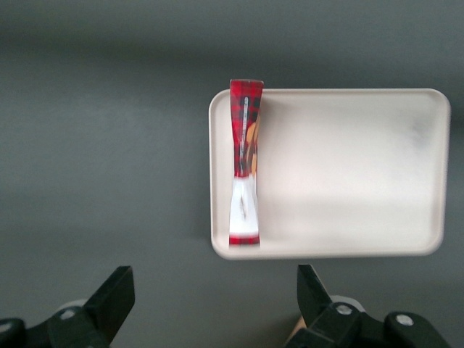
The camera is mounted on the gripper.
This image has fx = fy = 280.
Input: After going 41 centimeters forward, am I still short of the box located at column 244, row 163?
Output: no
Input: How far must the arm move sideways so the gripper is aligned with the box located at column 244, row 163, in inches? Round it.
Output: right 1
